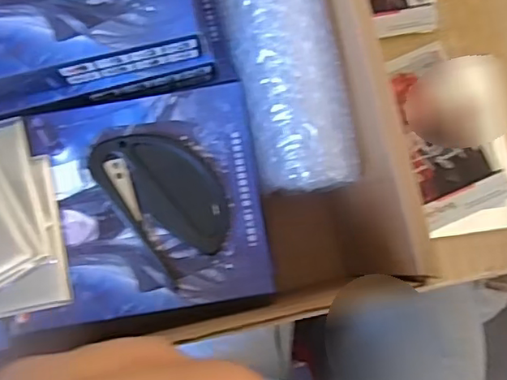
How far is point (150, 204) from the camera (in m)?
0.264
